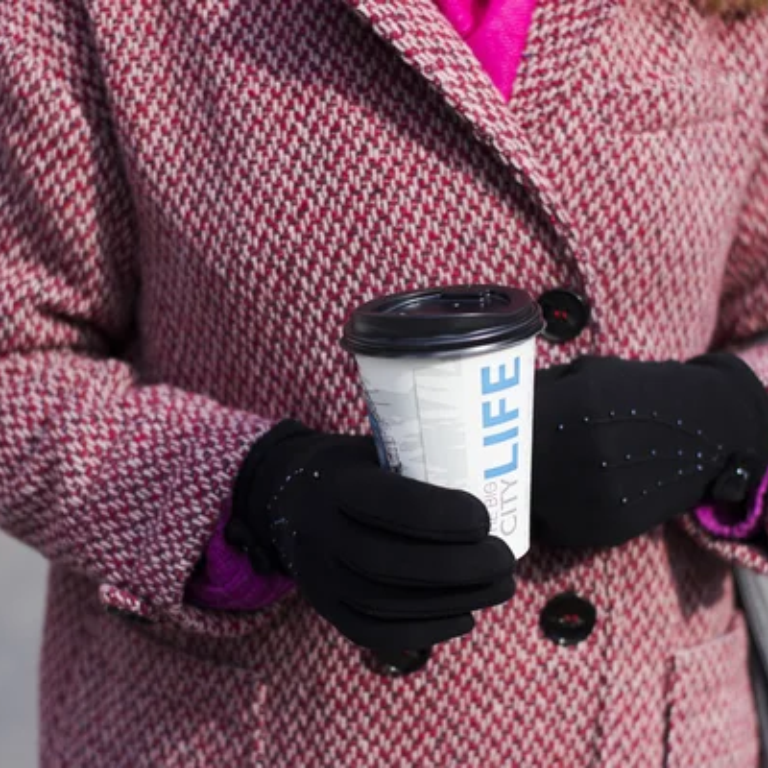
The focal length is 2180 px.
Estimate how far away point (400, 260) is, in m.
1.083
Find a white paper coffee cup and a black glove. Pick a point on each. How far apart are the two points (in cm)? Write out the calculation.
White paper coffee cup: at (456, 392), depth ~ 93.0 cm
Black glove: at (367, 540), depth ~ 97.3 cm
Difference across the image ~ 7.7 cm
Depth difference = 97.3 - 93.0 = 4.3 cm
Total distance = sqrt(difference across the image**2 + depth difference**2) = sqrt(7.7**2 + 4.3**2) = 8.8 cm
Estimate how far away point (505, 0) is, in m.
1.112
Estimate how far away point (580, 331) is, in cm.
111.3
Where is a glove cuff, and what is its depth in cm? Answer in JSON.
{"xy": [260, 496], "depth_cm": 105.3}
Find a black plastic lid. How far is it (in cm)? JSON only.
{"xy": [442, 321], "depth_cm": 92.0}
